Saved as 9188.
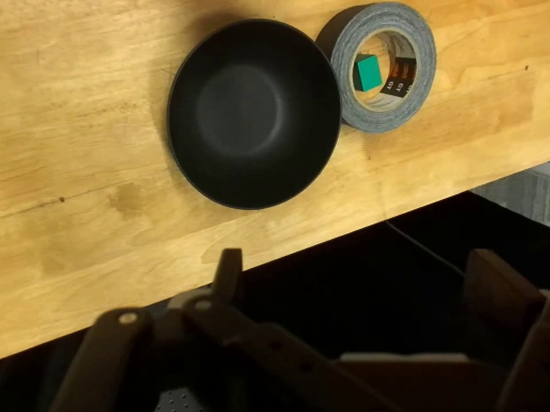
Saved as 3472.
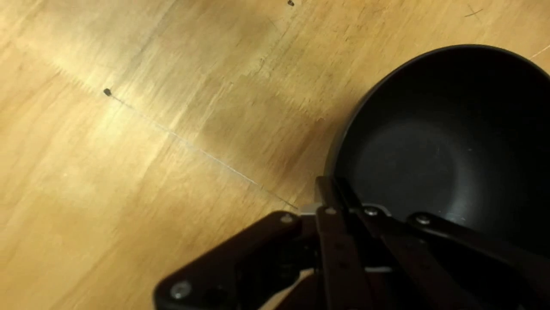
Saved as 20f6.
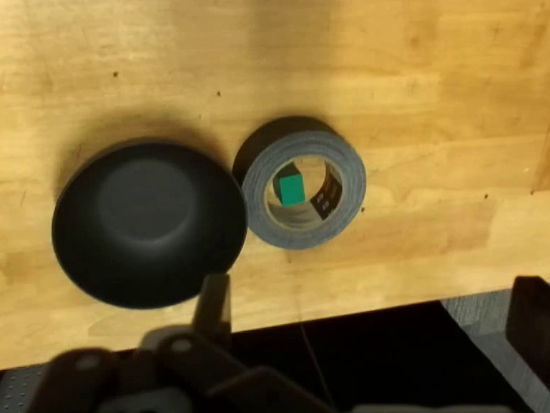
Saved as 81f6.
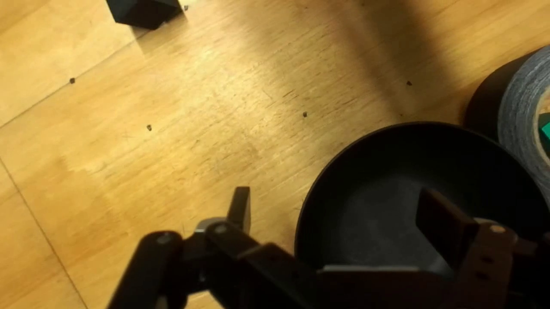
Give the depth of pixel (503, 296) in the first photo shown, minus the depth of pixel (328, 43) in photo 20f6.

-36.2 cm

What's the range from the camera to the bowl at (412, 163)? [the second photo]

22.9 cm

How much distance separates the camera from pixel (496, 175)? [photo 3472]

22.3 cm

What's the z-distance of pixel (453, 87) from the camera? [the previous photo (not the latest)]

55.3 cm

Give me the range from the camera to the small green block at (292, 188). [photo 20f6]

51.9 cm

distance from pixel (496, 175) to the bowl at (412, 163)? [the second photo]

5.7 cm

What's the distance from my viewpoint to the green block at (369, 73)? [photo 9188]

44.1 cm

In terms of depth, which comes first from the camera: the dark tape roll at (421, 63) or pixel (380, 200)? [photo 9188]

The dark tape roll at (421, 63)

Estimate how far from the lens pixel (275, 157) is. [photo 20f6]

48.4 cm

